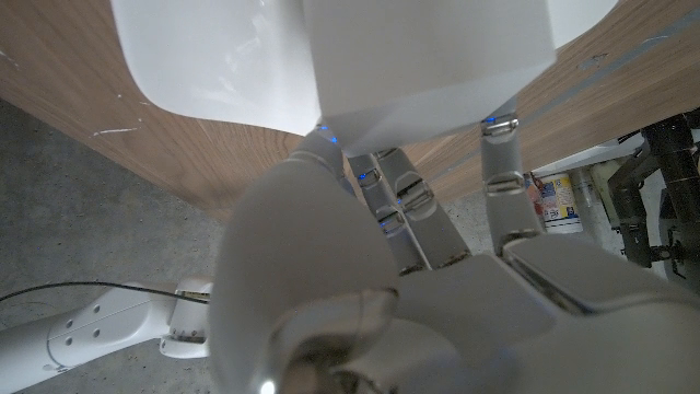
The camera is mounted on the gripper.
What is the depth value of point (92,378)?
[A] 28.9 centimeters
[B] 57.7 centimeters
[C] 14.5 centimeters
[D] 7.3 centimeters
B
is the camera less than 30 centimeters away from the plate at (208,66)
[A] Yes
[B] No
A
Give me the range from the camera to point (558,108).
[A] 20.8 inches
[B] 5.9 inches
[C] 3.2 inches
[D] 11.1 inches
D
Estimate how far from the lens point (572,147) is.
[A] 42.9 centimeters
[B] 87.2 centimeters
A
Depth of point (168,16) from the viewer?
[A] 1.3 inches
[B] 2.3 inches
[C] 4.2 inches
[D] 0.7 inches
C
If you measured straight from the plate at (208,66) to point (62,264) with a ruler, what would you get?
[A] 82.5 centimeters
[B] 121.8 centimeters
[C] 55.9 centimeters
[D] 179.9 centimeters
A
